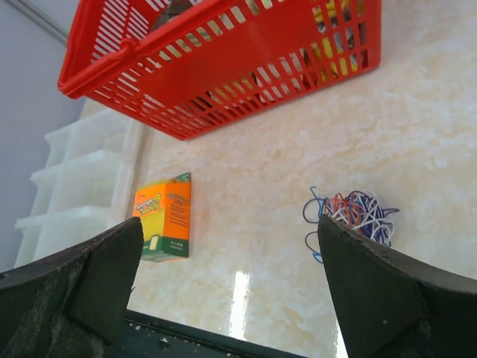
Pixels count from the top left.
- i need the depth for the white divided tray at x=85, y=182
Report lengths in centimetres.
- around 67.3 cm
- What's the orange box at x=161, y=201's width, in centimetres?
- around 9.0 cm
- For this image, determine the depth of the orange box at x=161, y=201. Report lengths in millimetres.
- around 473 mm
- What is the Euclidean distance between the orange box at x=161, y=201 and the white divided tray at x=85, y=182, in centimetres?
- around 30.6 cm
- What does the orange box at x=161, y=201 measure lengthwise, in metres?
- around 0.133 m
